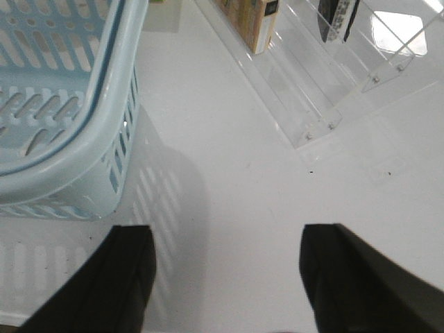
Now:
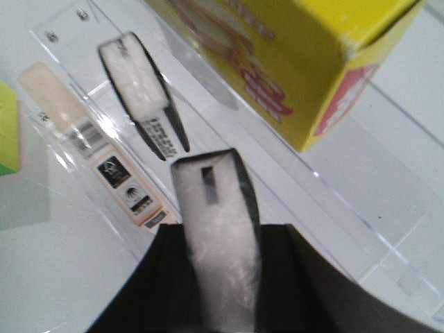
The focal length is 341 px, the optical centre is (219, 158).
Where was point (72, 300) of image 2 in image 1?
[188, 75]
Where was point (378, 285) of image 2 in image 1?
[398, 111]
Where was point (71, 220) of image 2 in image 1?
[194, 33]
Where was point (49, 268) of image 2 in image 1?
[175, 55]
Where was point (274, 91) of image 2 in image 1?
out of view
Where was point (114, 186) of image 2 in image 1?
out of view
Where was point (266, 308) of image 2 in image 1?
on the gripper
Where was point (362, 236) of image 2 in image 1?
[392, 83]
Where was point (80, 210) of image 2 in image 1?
[200, 30]
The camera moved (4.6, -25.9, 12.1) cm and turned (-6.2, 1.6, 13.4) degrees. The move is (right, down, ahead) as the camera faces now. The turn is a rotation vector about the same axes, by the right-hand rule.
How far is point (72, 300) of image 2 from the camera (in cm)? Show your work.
Same point in image 1: (188, 75)
Lens distortion: small
Without the rotation = (188, 75) rotated by (6.2, -1.6, -13.4) degrees = (154, 46)
Parallax in y = 46 - 300 = -254 px
Pixels from centre = 46 - 158 = -112 px
Depth = (focal length × move down - pixels from centre × move ahead) / parallax = (341 × (-25.9) - (-112) × 12.1) / (-254) = (-8831.9 - (-1355.2)) / (-254) = -7476.7 / (-254) = 29.4 cm
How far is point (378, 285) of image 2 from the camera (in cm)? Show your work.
Same point in image 1: (398, 111)
Lens distortion: small
Without the rotation = (398, 111) rotated by (6.2, -1.6, -13.4) degrees = (371, 34)
Parallax in y = 34 - 285 = -251 px
Pixels from centre = 34 - 158 = -124 px
Depth = (focal length × move down - pixels from centre × move ahead) / parallax = (341 × (-25.9) - (-124) × 12.1) / (-251) = (-8831.9 - (-1500.4)) / (-251) = -7331.5 / (-251) = 29.2 cm
